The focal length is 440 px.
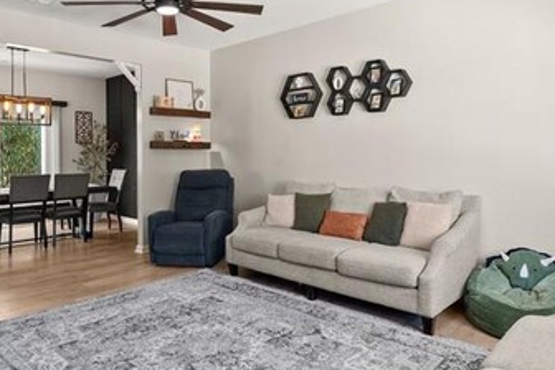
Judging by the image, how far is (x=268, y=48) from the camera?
5.11 metres

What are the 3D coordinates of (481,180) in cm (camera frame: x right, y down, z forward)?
(168, -5, 361)

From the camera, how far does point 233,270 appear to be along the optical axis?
172 inches

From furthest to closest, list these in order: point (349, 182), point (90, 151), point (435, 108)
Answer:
point (90, 151) > point (349, 182) > point (435, 108)

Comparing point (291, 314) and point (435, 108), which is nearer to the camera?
point (291, 314)

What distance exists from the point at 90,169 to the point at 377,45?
585 centimetres

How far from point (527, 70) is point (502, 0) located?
23.5 inches

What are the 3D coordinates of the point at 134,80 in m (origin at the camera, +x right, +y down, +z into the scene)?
(-1.71, -1.27, 5.22)

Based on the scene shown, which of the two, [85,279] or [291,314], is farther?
[85,279]

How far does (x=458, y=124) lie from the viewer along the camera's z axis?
369 centimetres

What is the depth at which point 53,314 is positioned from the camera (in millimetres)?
3256

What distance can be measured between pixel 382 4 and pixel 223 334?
10.5 ft

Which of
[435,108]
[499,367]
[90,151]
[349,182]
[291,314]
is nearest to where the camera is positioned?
[499,367]

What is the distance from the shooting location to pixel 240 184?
5652 mm

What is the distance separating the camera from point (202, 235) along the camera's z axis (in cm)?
451

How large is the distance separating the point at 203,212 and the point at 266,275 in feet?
4.21

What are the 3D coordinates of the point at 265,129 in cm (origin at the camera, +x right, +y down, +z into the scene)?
(-15, -68, 526)

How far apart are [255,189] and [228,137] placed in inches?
31.6

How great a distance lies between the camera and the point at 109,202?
6.81m

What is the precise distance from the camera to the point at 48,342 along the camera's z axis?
2.81 metres

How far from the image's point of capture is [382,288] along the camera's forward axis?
3163mm

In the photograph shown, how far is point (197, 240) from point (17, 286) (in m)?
1.61

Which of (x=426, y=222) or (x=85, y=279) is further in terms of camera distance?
(x=85, y=279)
